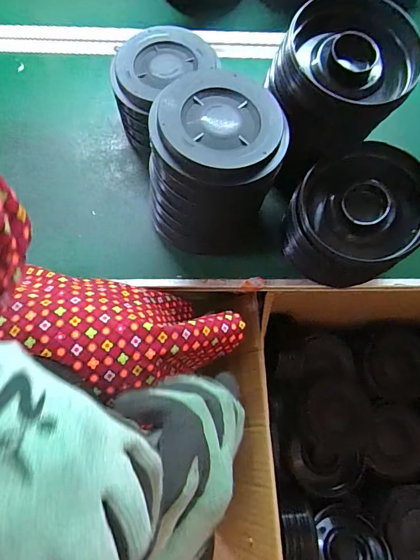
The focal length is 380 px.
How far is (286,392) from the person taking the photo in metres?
0.627

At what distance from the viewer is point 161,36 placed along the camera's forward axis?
1.445ft

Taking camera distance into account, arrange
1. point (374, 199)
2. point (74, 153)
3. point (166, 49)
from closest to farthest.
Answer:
point (374, 199)
point (166, 49)
point (74, 153)

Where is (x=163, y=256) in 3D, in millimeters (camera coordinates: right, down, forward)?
(-54, -27, 444)

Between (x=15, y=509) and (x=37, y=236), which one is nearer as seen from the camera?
(x=15, y=509)

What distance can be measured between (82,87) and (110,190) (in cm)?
16.9

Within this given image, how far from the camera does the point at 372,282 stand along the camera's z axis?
43.9 centimetres

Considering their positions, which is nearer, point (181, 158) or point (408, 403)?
point (181, 158)

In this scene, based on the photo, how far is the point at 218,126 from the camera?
34.0 centimetres

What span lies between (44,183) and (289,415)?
1.634 feet

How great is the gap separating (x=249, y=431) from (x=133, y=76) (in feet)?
1.349

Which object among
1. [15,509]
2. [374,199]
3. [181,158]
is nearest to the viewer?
[15,509]

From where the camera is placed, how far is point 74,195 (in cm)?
46.7

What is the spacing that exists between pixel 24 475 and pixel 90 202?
41.0 cm

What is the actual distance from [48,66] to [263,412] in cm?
53.5

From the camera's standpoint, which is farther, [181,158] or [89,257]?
[89,257]

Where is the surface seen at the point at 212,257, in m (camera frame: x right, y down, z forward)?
(0.003, -0.026, 0.444)

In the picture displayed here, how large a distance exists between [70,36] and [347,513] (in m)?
0.821

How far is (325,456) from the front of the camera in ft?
1.993

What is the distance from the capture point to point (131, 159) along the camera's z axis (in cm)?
48.2

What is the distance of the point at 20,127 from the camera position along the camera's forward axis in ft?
1.654

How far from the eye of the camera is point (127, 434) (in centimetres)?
14.4

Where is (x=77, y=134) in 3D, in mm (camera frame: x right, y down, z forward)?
(-171, -187, 498)
